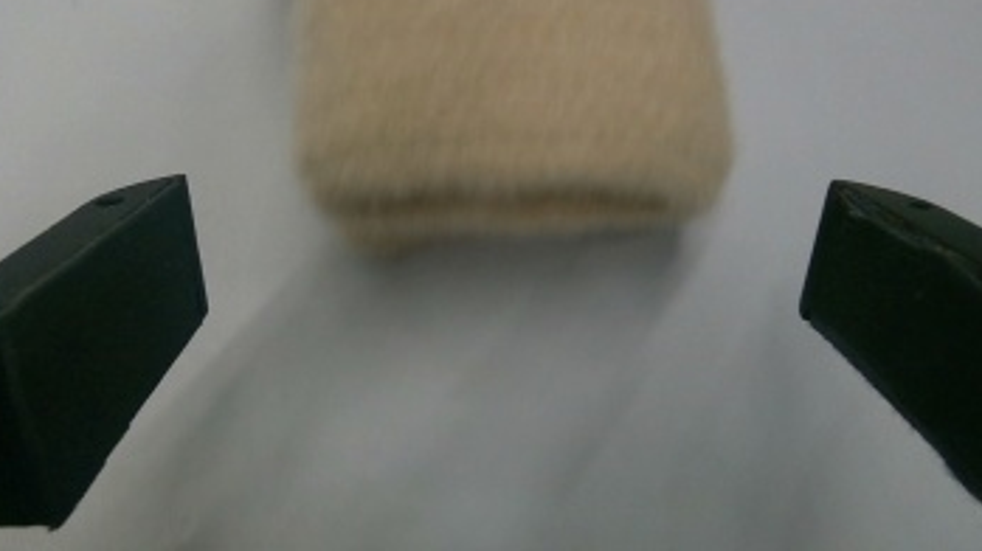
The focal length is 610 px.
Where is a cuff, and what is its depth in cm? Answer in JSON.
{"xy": [507, 88], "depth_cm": 9.5}
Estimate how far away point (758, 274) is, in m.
0.128
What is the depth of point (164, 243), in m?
0.074
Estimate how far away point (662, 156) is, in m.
0.095
